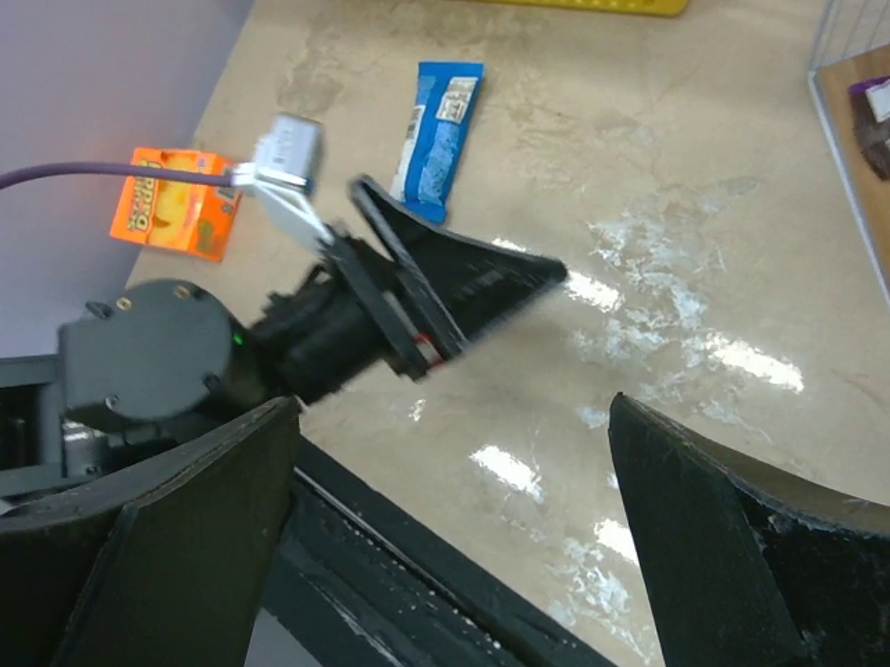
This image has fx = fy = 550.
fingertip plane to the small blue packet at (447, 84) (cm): 38.3
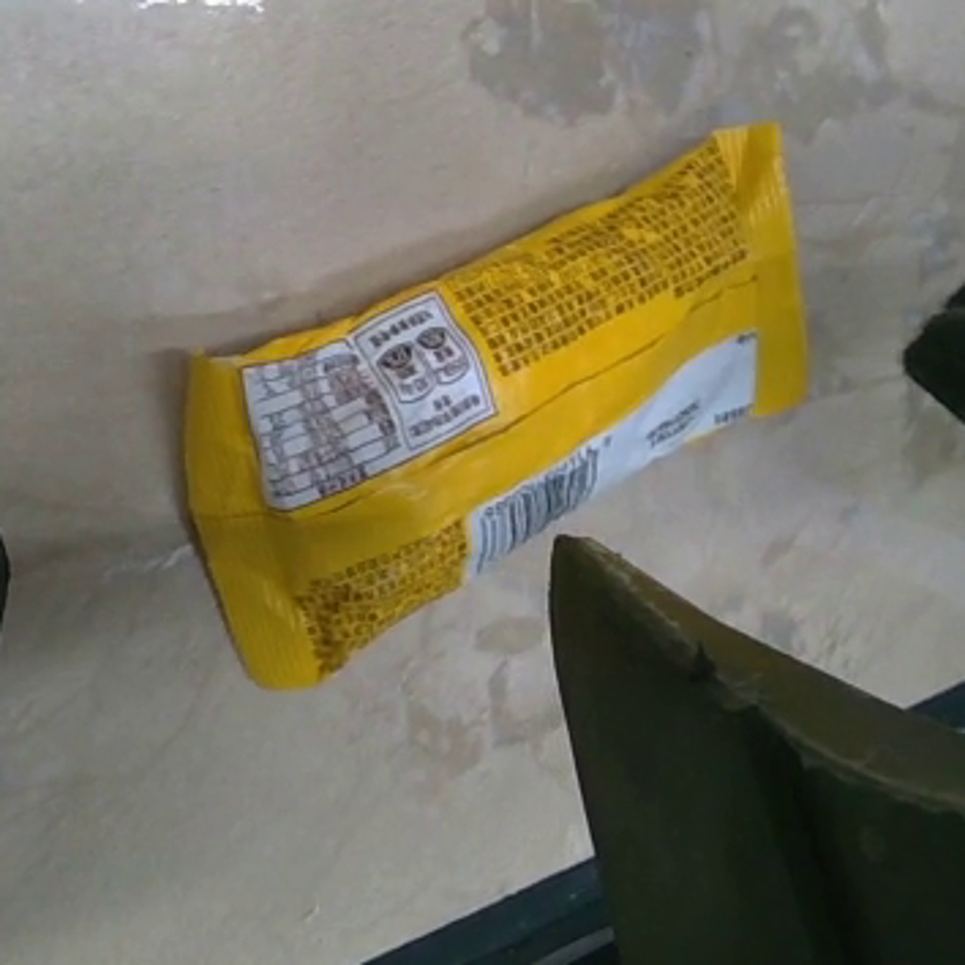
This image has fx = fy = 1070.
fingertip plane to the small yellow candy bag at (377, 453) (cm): 2.2
